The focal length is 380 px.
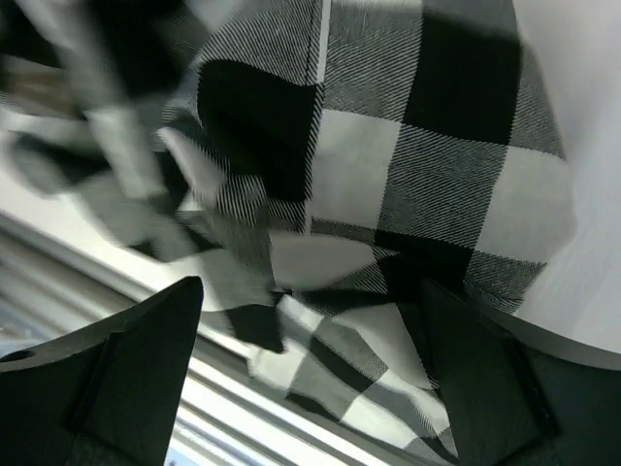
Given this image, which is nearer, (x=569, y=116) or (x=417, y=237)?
(x=417, y=237)

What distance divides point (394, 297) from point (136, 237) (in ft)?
0.434

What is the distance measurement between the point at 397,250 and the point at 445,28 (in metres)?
0.081

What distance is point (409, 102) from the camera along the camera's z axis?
13.3cm

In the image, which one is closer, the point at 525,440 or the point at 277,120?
the point at 525,440

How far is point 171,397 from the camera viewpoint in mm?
119

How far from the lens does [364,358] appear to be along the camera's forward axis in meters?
0.191

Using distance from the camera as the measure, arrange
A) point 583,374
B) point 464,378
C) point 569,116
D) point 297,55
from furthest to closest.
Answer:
point 569,116, point 297,55, point 464,378, point 583,374

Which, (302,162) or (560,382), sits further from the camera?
(302,162)

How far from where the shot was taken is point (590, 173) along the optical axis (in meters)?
0.193

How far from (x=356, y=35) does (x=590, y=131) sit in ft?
0.457

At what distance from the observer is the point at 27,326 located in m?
0.354

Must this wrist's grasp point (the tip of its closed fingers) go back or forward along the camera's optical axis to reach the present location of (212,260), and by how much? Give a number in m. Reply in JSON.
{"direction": "forward", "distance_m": 0.041}

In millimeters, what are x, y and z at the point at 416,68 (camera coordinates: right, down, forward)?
(36, -59, 133)

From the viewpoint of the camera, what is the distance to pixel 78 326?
1.091 feet

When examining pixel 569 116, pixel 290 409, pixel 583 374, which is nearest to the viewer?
pixel 583 374

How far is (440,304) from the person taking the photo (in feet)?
0.416

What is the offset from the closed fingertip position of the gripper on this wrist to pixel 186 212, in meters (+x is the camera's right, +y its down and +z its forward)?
(-0.056, -0.031, 0.021)

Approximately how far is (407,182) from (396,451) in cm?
20.5

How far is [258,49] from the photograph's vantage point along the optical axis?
13.1 centimetres

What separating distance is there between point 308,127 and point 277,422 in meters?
0.232

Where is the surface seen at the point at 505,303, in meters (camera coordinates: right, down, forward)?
(0.070, 0.024, 0.139)

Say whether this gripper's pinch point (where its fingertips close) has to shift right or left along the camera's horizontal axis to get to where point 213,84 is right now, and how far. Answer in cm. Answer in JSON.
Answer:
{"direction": "left", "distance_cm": 3.3}

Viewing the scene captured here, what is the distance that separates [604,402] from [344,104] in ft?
0.357

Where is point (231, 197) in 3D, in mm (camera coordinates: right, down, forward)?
(-29, -14, 134)

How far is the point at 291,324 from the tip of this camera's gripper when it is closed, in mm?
67

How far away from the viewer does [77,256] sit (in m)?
0.321
